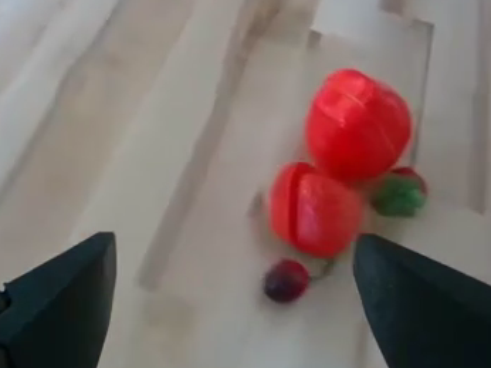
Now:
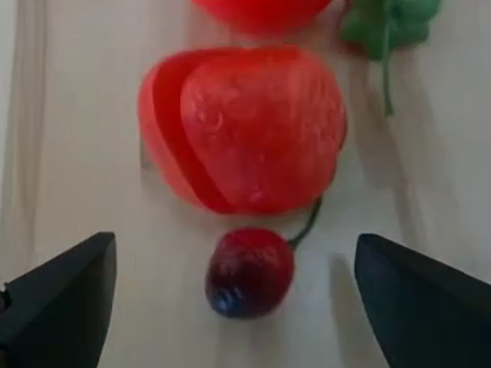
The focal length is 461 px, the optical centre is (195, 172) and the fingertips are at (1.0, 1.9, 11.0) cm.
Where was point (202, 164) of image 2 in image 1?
[297, 216]
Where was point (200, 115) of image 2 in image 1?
[307, 196]
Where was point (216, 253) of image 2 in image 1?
[270, 267]
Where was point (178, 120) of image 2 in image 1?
[296, 193]
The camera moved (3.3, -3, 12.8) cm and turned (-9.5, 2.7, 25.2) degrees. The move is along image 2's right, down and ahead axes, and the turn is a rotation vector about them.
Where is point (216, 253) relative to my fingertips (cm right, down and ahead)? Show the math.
In image 1: (270, 267)
Lens distortion: small
Without the rotation = (270, 267) rotated by (9.5, -2.7, -25.2) degrees = (264, 156)
Parallax in y = 156 − 253 = -97 px
Pixels from centre = 156 − 172 = -16 px
Depth = (focal length × move down − pixels from centre × move ahead) / parallax = (461 × (-3) − (-16) × 12.8) / (-97) = (-1383 − (-204.8)) / (-97) = -1178.2 / (-97) = 12.1 cm
Right of the camera = (x − centre x) × depth / focal length = (216 − 195) × 12.1 / 461 = 0.6 cm
Down from the camera = (y − centre y) × depth / focal length = (253 − 172) × 12.1 / 461 = 2.1 cm
From the fingertips = (right, down, depth) − fingertips = (0.6, 2.1, 12.1) − (1.0, 1.9, 11.0) = (-0.4, 0.2, 1.1) cm
Between the fingers? maybe
